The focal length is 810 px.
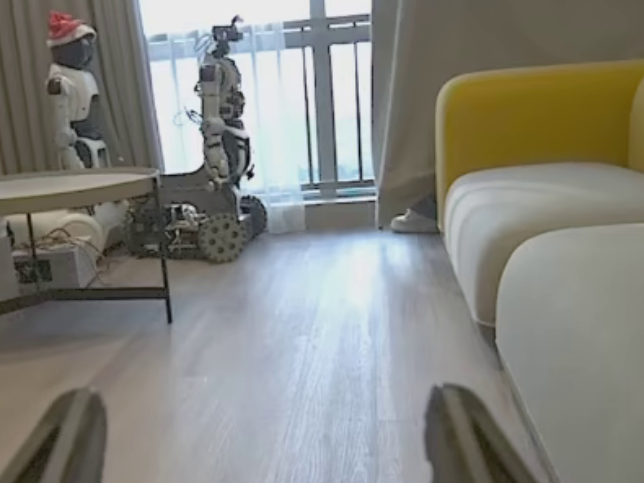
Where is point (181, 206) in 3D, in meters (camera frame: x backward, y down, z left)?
(-3.565, -0.150, 0.622)

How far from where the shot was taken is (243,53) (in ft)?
12.510

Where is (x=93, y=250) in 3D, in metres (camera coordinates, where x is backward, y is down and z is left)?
(-3.224, 0.040, 0.924)

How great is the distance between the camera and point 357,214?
12.534 feet

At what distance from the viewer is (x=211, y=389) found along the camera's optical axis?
1.892 m

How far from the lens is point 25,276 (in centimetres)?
275.1

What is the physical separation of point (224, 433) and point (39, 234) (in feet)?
5.349

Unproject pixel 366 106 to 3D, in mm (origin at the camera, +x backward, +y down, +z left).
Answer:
(-3947, -636, -204)

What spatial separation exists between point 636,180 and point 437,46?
4.806 feet

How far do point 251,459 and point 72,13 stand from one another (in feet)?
9.211

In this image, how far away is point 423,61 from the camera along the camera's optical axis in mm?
3515

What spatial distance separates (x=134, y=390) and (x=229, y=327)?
0.510m

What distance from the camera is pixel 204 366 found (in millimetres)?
2067

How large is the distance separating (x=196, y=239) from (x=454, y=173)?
3.580ft

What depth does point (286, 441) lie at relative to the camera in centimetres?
158.4

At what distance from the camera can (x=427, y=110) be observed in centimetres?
349.3

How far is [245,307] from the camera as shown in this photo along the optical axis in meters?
2.608

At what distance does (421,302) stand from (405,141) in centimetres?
118.8
